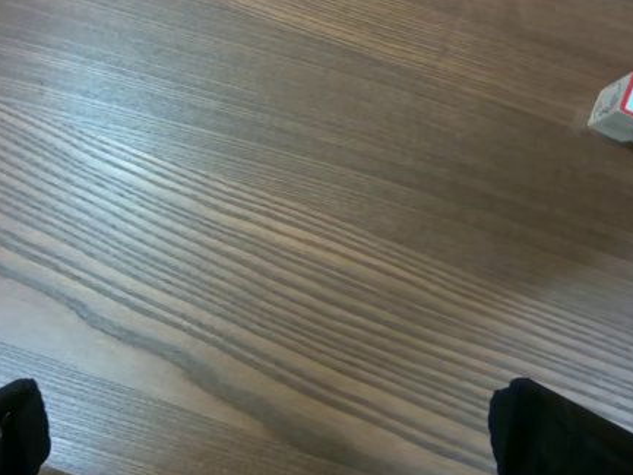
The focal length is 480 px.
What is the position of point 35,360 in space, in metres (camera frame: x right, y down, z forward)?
(-0.187, 0.082, 0.299)

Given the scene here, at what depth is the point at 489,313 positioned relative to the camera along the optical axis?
1.077 feet

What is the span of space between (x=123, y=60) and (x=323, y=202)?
0.17 metres

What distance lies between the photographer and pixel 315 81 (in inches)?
13.22

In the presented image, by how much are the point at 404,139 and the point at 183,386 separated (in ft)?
0.74

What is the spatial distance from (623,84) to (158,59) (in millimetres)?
314

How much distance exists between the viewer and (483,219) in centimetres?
33.5

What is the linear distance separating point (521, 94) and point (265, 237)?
0.681 feet

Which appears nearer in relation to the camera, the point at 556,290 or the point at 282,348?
the point at 282,348

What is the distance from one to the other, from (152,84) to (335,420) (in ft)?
0.86

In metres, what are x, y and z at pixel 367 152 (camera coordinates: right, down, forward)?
(0.034, -0.059, 0.333)

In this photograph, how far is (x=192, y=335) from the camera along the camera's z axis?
1.016 feet

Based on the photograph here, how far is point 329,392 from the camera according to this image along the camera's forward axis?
1.028 ft

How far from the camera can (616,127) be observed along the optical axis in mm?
337

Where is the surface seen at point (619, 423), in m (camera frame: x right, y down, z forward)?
(0.198, 0.122, 0.327)

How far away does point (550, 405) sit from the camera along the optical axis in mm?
86

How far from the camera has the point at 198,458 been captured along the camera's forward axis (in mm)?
301

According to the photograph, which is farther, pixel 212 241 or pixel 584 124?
pixel 584 124

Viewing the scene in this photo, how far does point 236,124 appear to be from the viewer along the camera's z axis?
12.89 inches

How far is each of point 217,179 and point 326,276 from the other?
0.329 feet

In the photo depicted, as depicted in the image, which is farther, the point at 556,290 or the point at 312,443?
the point at 556,290
